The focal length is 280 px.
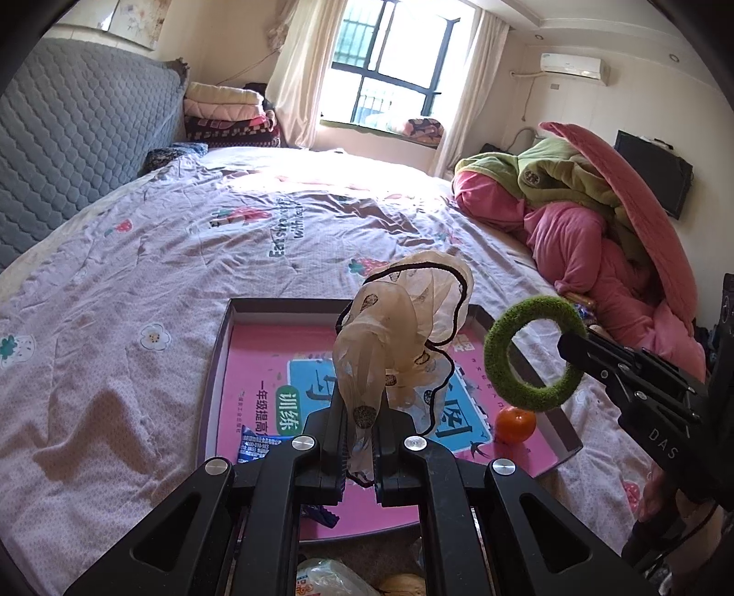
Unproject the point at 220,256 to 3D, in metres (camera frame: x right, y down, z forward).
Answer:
(-0.201, -0.082, 0.360)

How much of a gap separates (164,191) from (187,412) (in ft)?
1.925

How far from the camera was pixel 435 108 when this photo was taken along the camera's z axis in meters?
2.740

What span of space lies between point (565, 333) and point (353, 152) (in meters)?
2.835

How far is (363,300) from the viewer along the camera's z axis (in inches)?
4.10

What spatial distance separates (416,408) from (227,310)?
0.205m

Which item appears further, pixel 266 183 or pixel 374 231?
pixel 266 183

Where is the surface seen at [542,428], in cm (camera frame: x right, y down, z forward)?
(18.0, 11.5, 22.7)

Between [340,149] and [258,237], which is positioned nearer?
[258,237]

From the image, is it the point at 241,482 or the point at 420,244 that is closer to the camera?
the point at 241,482

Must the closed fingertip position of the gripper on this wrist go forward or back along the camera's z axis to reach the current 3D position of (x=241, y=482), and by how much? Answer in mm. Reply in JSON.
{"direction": "back", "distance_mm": 68}

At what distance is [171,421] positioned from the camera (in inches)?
6.89

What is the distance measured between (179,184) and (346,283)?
566 millimetres

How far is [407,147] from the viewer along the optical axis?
8.382ft

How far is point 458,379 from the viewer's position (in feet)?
0.905

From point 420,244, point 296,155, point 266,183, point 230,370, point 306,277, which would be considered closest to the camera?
point 230,370

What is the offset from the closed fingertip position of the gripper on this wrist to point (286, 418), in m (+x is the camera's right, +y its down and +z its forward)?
(-0.060, 0.047, 0.077)

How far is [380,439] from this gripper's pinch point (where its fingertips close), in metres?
0.050

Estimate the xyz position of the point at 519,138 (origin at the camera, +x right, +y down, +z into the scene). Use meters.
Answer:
(1.835, -2.064, 2.473)

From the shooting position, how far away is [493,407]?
0.249 meters

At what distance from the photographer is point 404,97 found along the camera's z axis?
2.731 m

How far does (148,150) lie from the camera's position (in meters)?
0.774

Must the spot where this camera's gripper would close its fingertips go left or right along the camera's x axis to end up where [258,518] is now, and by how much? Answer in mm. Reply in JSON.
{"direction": "left", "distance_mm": 22}

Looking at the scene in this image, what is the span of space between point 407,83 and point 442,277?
3775 mm

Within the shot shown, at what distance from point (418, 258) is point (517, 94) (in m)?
3.772

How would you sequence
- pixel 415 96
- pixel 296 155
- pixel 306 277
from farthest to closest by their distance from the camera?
pixel 415 96 → pixel 296 155 → pixel 306 277

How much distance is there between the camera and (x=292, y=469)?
6.6 centimetres
